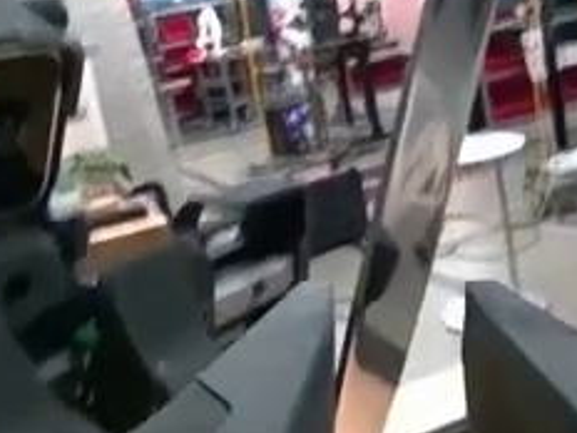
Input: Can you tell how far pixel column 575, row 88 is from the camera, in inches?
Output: Approximately 180.8 in.
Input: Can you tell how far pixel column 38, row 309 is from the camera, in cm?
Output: It's 17.5 cm away.
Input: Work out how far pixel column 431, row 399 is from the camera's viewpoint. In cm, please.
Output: I'd estimate 74.1 cm.
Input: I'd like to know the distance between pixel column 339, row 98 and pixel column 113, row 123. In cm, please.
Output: 230.7 cm or so.
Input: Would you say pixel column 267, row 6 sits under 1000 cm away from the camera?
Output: yes
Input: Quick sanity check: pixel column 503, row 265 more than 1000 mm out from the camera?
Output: yes
